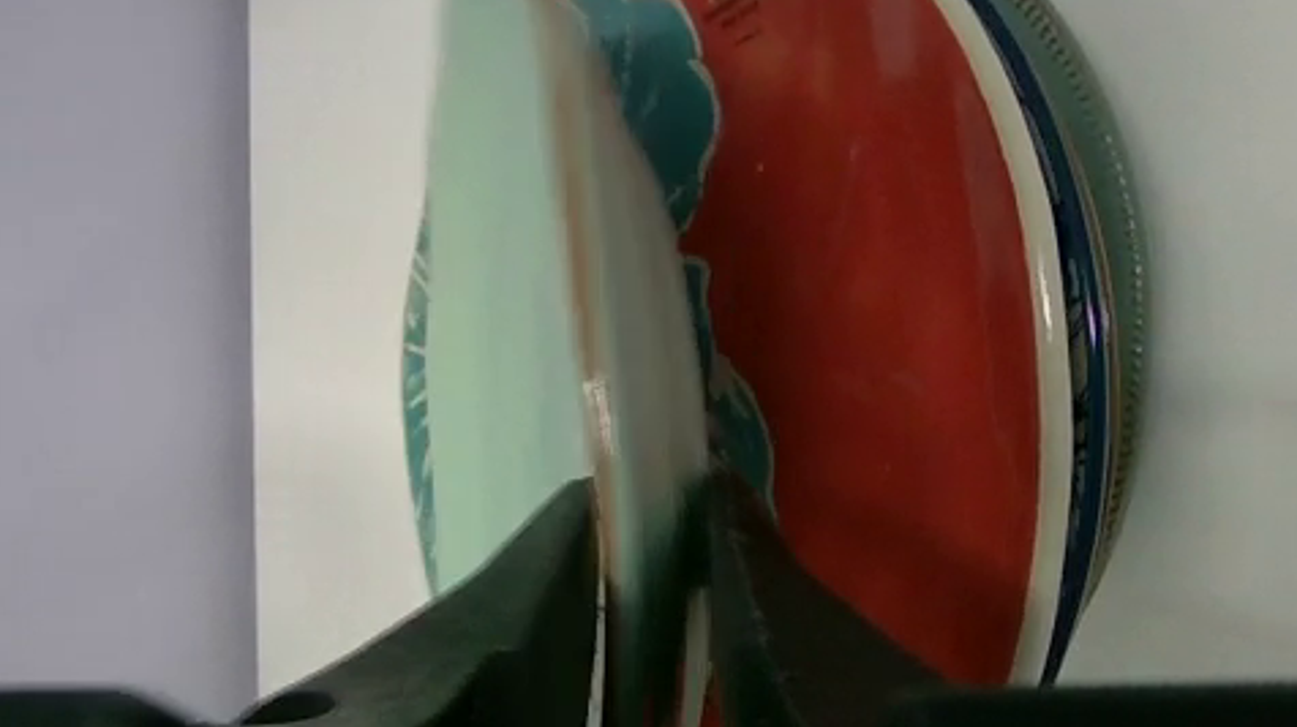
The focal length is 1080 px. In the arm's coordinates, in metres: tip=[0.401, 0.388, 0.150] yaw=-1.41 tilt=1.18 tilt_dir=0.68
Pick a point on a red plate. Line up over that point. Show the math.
Red plate: pixel (865, 249)
Going straight down, the gripper lands at: (860, 488)
Offset right in the picture: about 0.005 m
Offset up in the picture: about 0.038 m
Picture right, in the arm's axes = (cos(yaw), sin(yaw)) = (cos(-1.41), sin(-1.41)) = (0.160, -0.987)
Picture up, in the arm's axes = (-sin(yaw), cos(yaw)) = (0.987, 0.160)
Move = offset right * picture right + offset up * picture up = 0.005 * (0.160, -0.987) + 0.038 * (0.987, 0.160) = (0.038, 0.001) m
Goal = tip + move = (0.401, 0.388) + (0.038, 0.001) = (0.439, 0.389) m
Length of the move = sqrt(0.038^2 + 0.001^2) = 0.038 m
Lined up before moving (within 0.02 m)? 0.038 >= 0.02, so no
